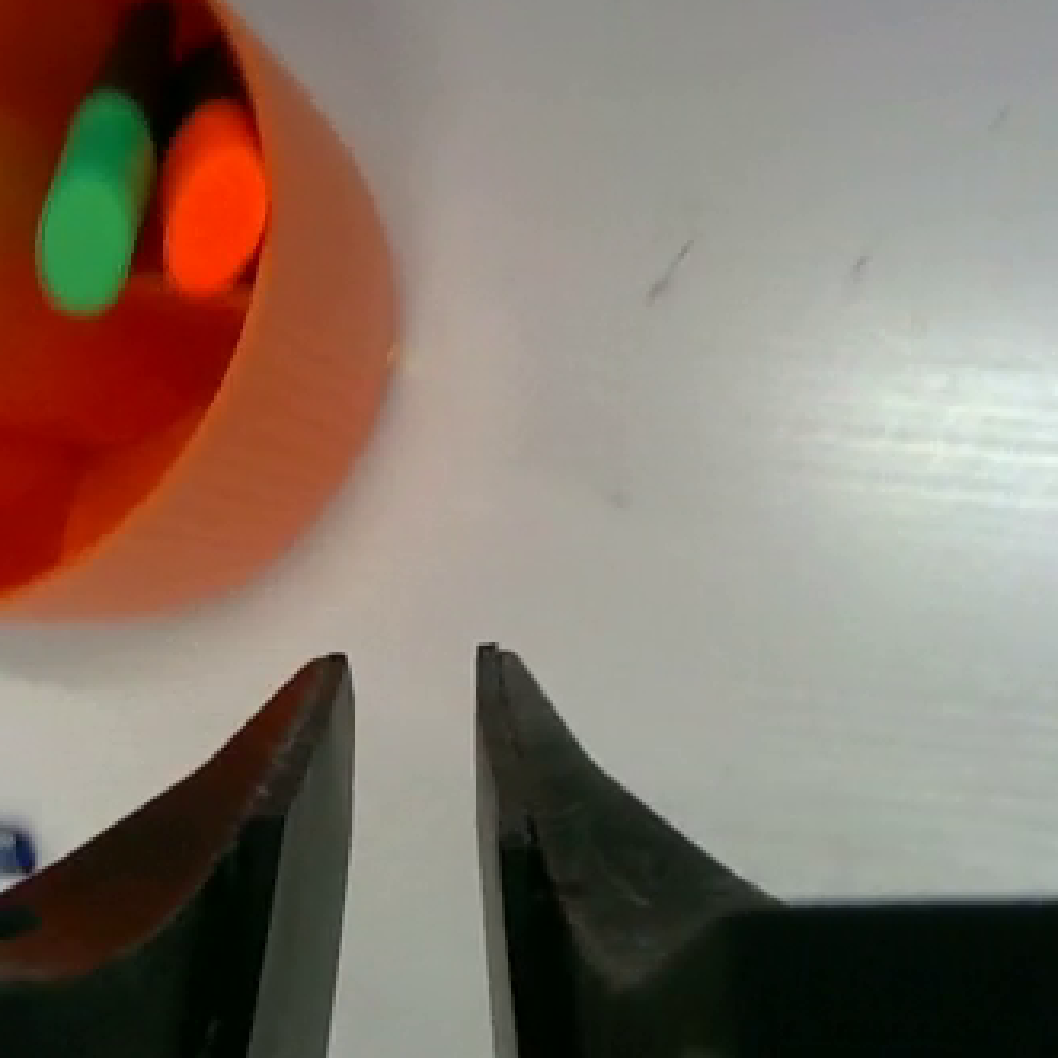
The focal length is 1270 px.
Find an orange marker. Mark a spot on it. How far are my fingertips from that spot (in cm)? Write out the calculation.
Where the fingertips would meet: at (412, 681), depth ≈ 14.9 cm
Orange marker: at (212, 174), depth ≈ 23.2 cm
Forward = object depth - fingertip depth = 23.2 - 14.9 = 8.3 cm
Right of the fingertips ≈ -4.0 cm
Down from the fingertips ≈ -8.2 cm
Total distance = √(forward² + right² + down²) = √(8.3² + (-4.0)² + (-8.2)²) = 12.3 cm
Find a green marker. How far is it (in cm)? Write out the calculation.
Location: (91, 218)
Opposite edges: (64, 141), (155, 169)
Span in the image = √((155 - 64)² + (169 - 141)²) = 95 px
Physical span ≈ 1.6 cm
Depth = focal length · physical span / span in the image = 1270 · 1.6 / 95 = 21.4 cm
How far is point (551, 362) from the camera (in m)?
0.31
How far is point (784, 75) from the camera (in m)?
0.30
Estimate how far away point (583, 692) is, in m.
0.30
